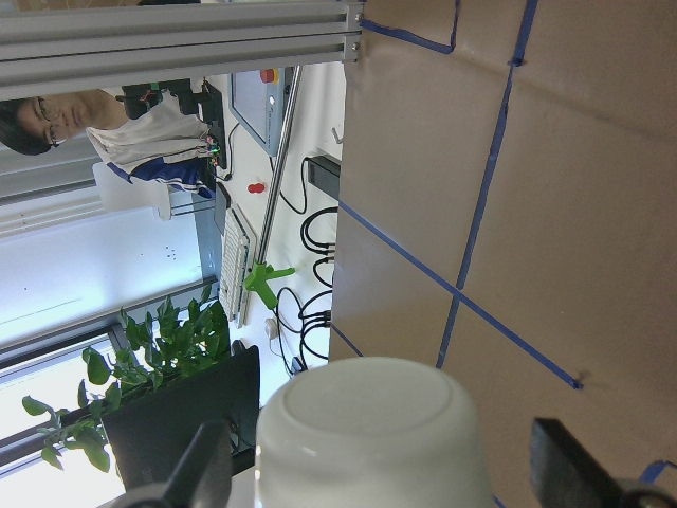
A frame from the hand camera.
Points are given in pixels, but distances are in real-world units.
measured distance the spot at column 391, row 451 to the spot at column 199, row 129: 1.525 m.
the spot at column 633, row 283 minus the spot at column 391, row 451 depth: 0.275 m.
deeper object, the spot at column 421, row 105 vs the spot at column 564, row 442: The spot at column 421, row 105.
the spot at column 387, row 123 range from camera: 0.574 m.
